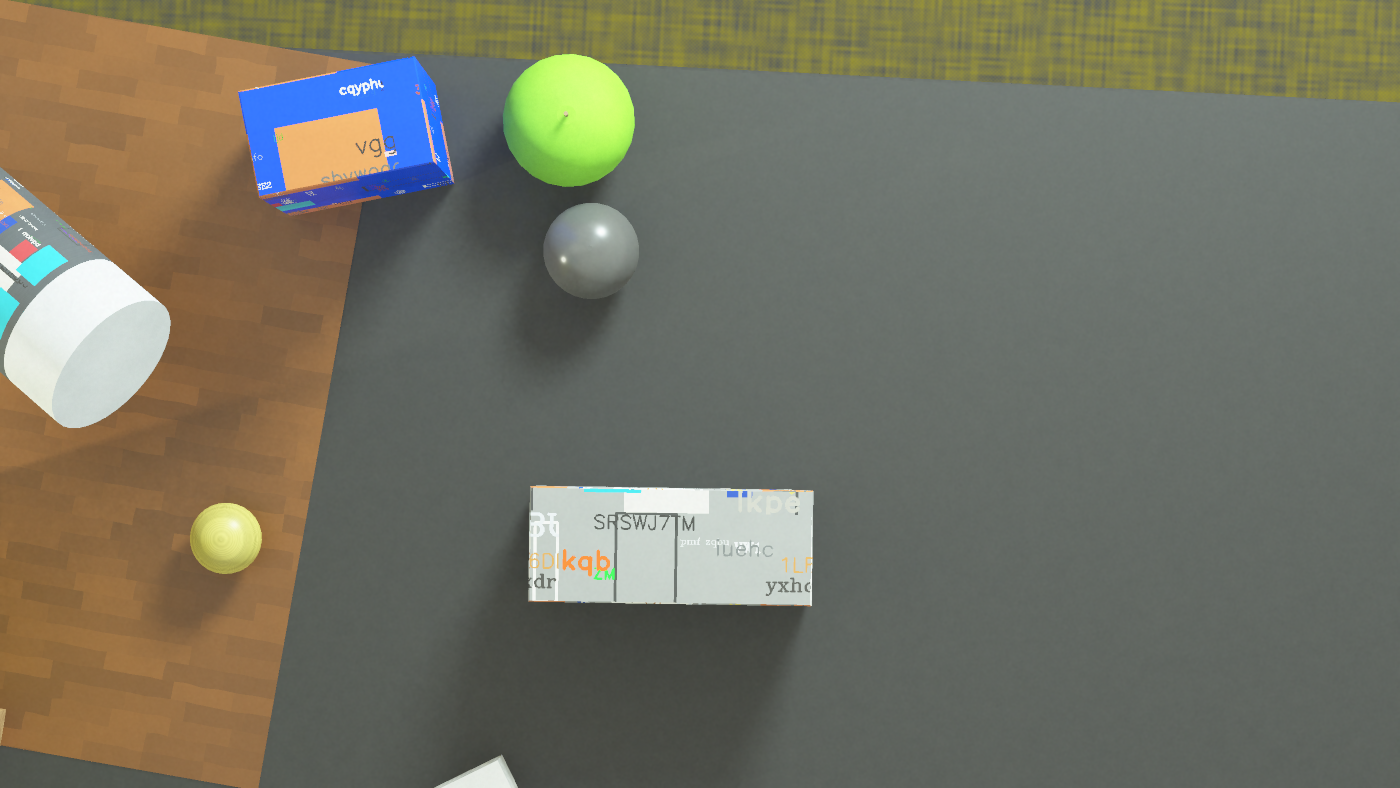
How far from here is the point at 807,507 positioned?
222.6 centimetres

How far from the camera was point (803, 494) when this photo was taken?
222.6 cm

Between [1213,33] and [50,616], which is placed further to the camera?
[1213,33]

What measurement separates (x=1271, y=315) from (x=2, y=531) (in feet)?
2.563

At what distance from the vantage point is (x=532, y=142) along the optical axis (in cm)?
226.3

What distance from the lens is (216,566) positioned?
7.511 feet

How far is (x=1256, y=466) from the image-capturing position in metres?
2.322

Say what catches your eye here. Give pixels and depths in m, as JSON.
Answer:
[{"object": "box", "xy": [670, 545], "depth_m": 2.226}]

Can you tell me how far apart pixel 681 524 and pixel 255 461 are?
0.917 feet

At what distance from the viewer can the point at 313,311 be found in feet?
7.633

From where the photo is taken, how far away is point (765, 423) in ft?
7.625

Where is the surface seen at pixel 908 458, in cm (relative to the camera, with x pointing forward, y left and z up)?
(232.3, -12.6, -3.9)

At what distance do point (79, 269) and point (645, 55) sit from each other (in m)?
1.022

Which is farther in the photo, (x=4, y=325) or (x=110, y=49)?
(x=110, y=49)

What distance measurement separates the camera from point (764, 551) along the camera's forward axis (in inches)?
87.63

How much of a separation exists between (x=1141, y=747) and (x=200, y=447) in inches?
23.58

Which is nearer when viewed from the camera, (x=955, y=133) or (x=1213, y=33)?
(x=955, y=133)

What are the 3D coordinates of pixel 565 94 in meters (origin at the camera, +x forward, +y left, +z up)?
(2.257, 0.079, 0.177)
